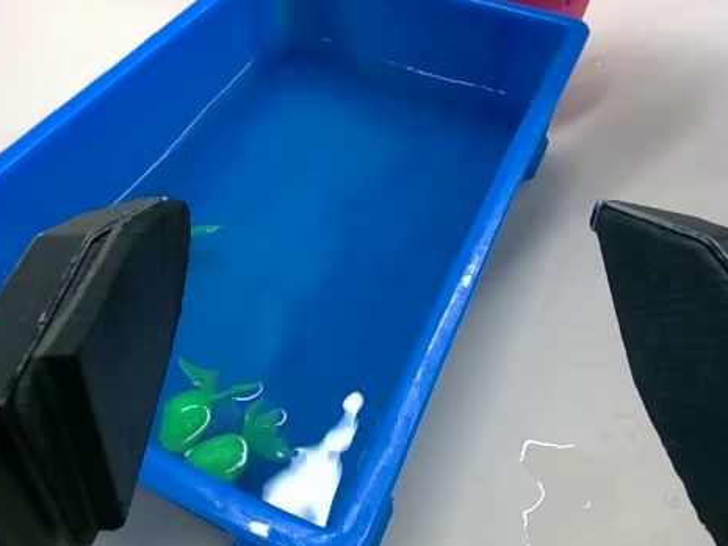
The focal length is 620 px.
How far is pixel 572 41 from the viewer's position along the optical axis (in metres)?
0.304

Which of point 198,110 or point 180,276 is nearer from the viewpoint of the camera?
point 180,276

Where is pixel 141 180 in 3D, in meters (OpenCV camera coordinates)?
(-0.112, -0.046, 0.301)

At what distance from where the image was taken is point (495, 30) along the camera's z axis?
1.092 feet

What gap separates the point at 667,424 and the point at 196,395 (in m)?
0.183

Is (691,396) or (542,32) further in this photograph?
(542,32)

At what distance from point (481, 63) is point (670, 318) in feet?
0.982

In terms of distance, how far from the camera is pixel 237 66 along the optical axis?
349mm

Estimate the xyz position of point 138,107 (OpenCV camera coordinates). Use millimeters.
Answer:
(-108, -79, 286)

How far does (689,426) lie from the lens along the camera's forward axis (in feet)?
0.249

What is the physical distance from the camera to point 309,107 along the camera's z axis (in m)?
0.352

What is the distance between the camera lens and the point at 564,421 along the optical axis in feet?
0.793

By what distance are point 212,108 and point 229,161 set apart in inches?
1.69

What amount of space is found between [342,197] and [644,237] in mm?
230

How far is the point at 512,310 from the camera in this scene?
27.3 centimetres

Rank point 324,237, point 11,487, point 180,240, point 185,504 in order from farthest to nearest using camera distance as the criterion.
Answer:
point 324,237 > point 185,504 > point 180,240 > point 11,487

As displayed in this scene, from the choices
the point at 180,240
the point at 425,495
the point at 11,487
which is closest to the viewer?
the point at 11,487

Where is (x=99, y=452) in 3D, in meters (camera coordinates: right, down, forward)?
(-0.028, 0.019, 0.065)

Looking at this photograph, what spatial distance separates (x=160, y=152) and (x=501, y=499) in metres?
0.229

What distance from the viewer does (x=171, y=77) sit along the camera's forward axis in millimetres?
302

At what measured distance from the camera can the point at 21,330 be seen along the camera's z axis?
0.190 feet

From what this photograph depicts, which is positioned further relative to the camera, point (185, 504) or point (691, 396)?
point (185, 504)

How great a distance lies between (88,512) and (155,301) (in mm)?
27
